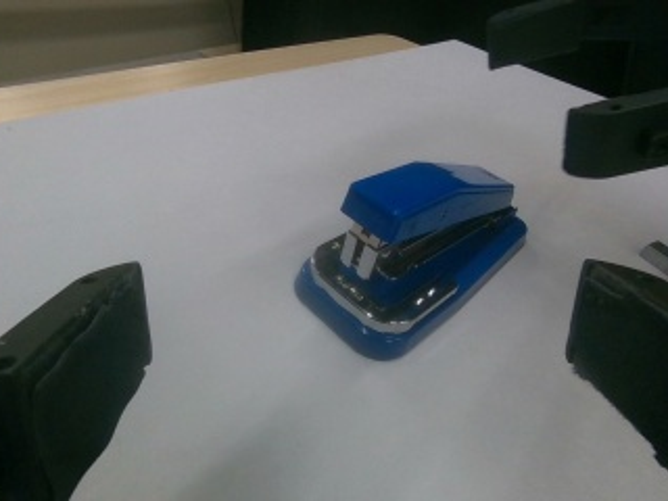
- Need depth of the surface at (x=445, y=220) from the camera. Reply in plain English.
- The z-distance from the camera to the surface at (x=445, y=220) is 18.2 centimeters.
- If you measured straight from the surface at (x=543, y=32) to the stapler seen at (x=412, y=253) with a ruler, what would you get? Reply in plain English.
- As the crow flies, the surface at (x=543, y=32) to the stapler seen at (x=412, y=253) is 11.2 centimeters.
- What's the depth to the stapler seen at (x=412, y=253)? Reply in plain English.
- The stapler seen at (x=412, y=253) lies at roughly 18.7 centimeters from the camera.
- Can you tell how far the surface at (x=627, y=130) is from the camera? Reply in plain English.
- The picture puts the surface at (x=627, y=130) at a depth of 13.0 centimeters.
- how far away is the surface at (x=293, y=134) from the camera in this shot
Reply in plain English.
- The camera sees the surface at (x=293, y=134) at a depth of 30.8 centimeters.
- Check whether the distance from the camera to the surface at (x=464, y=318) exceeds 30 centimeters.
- Nope.
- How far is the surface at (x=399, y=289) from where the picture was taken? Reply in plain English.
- As far as I can tell, the surface at (x=399, y=289) is 18.4 centimeters from the camera.
